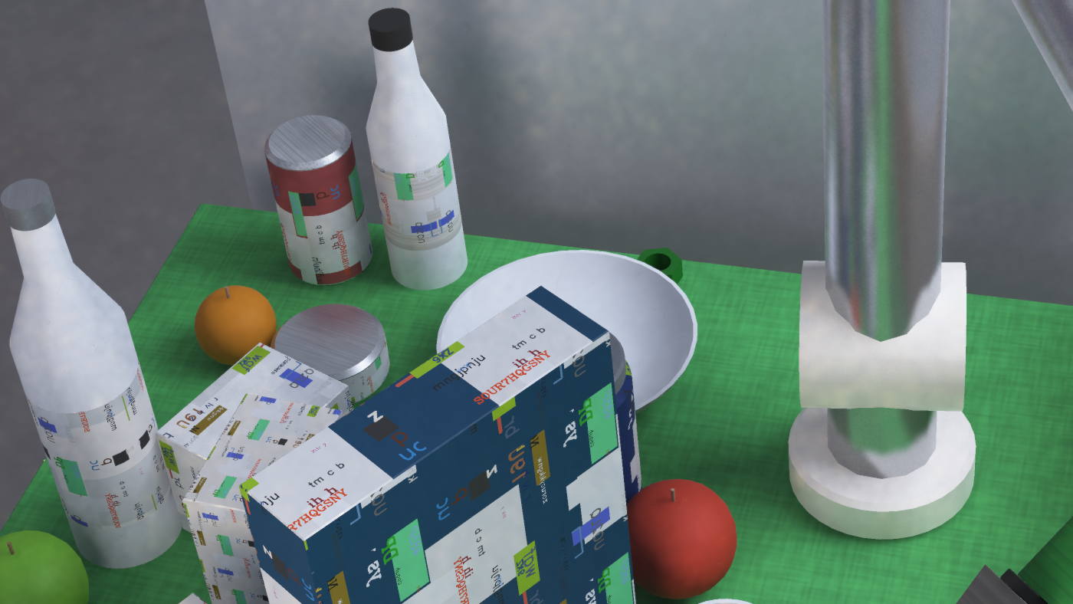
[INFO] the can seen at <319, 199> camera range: 6 feet
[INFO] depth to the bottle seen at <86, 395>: 5 feet
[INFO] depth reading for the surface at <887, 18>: 4 feet
